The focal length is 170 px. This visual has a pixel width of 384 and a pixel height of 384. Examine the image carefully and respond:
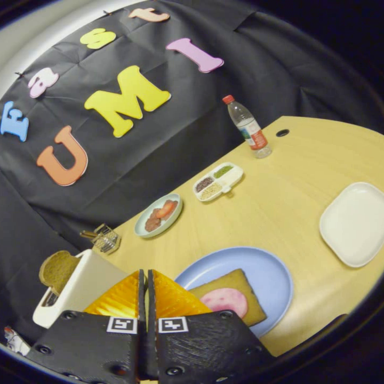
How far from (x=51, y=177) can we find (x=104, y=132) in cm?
44.3

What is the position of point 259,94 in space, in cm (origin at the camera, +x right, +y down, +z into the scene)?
(41.2, -59.6, 73.0)

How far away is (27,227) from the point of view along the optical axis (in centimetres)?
62.4

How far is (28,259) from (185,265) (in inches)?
35.55

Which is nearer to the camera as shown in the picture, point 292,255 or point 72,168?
point 292,255

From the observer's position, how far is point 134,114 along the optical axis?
72.7cm

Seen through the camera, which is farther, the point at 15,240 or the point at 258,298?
the point at 15,240

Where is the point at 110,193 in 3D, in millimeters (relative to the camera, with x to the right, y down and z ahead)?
(-421, 7, 827)

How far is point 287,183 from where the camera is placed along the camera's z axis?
36.5cm

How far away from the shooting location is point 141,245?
50.9 centimetres

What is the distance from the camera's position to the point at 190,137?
2.603 ft

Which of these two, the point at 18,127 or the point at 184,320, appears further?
the point at 18,127

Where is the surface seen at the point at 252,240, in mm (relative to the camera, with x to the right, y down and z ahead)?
(115, 100, 291)

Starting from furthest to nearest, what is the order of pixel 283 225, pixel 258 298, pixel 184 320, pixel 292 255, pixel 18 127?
pixel 18 127 → pixel 283 225 → pixel 292 255 → pixel 258 298 → pixel 184 320

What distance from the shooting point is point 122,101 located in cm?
69.2

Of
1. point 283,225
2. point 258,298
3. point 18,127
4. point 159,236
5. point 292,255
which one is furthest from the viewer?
point 18,127

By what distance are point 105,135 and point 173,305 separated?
2.872ft

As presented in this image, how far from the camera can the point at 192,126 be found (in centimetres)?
77.6

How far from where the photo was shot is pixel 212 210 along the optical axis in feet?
1.53

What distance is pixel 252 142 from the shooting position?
1.559 ft

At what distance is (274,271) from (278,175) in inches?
11.85

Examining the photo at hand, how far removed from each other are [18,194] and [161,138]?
96.6cm

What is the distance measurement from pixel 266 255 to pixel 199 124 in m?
0.73
